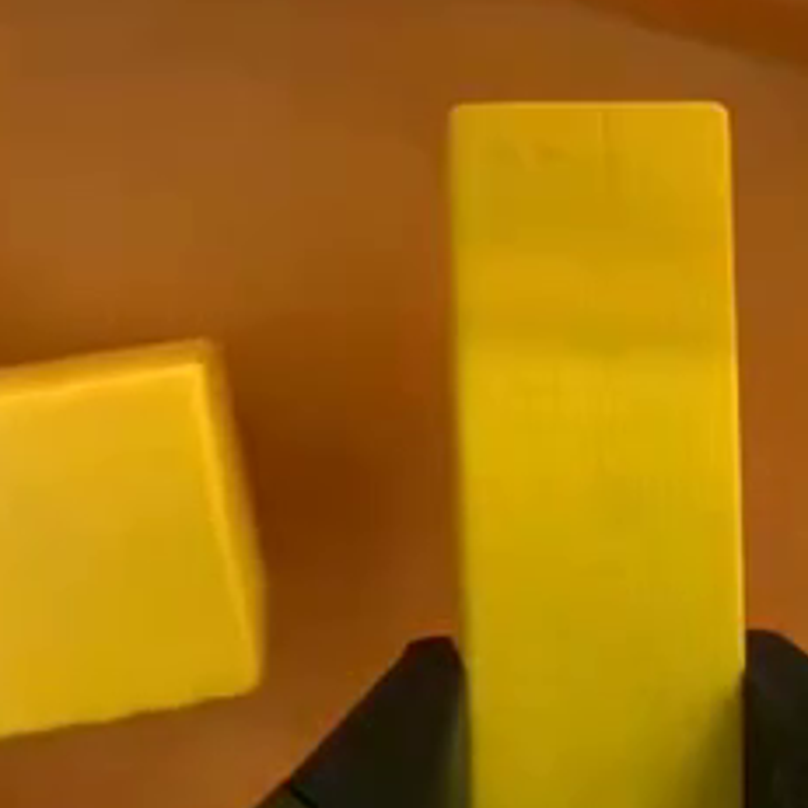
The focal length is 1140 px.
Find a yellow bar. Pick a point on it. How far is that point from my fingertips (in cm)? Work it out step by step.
Where the fingertips would meet: pixel (590, 688), depth ≈ 10.9 cm
Yellow bar: pixel (603, 561), depth ≈ 9.0 cm
Ahead = object depth − fingertip depth = 9.0 − 10.9 = -1.9 cm
Right of the fingertips ≈ -0.1 cm
Down from the fingertips ≈ -1.3 cm
Total distance = √(ahead² + right² + down²) = √((-1.9)² + (-0.1)² + (-1.3)²) = 2.3 cm
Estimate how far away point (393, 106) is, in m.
0.125
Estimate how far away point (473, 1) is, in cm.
12.3
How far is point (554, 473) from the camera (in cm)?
9.0
